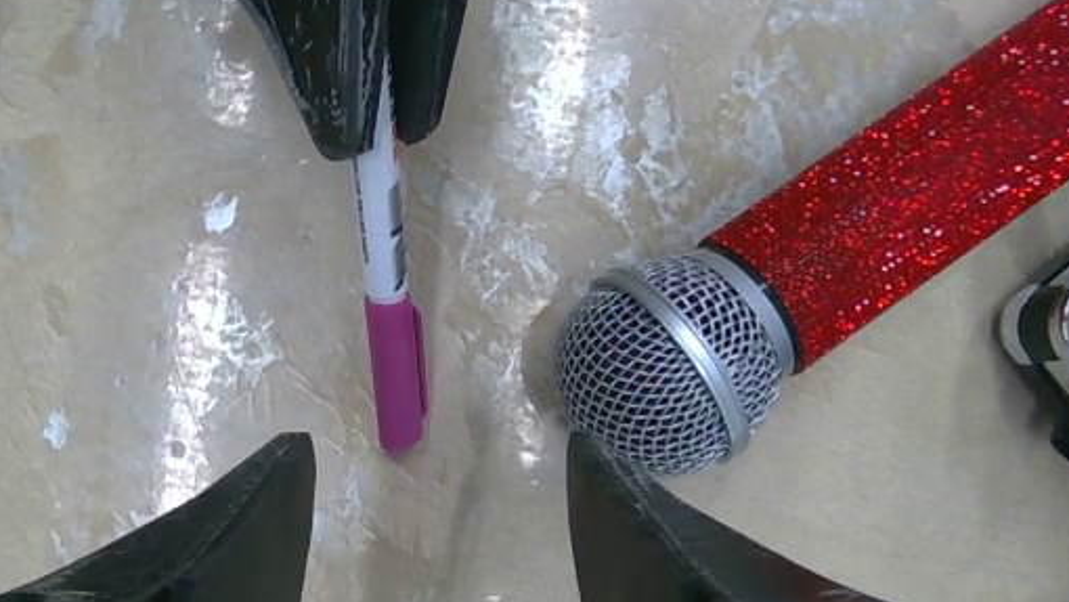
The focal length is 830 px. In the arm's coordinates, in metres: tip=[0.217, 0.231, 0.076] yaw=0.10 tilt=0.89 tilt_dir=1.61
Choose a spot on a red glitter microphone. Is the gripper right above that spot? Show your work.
Red glitter microphone: at (678, 349)
Where the gripper would land: (426, 428)
Offset right in the picture ≈ 0.050 m
Offset up in the picture ≈ 0.019 m
Picture right, in the arm's axes = (cos(yaw), sin(yaw)) = (cos(0.10), sin(0.10)) = (0.995, 0.100)
Picture up, in the arm's axes = (-sin(yaw), cos(yaw)) = (-0.100, 0.995)
Move = offset right × picture right + offset up × picture up = 0.050 × (0.995, 0.100) + 0.019 × (-0.100, 0.995) = (0.048, 0.024) m
Target = tip + move = (0.217, 0.231) + (0.048, 0.024) = (0.265, 0.255) m
Distance to move = √(0.048² + 0.024²) = 0.054 m
Lined up (within 0.02 m)? 0.054 ≥ 0.02, so no
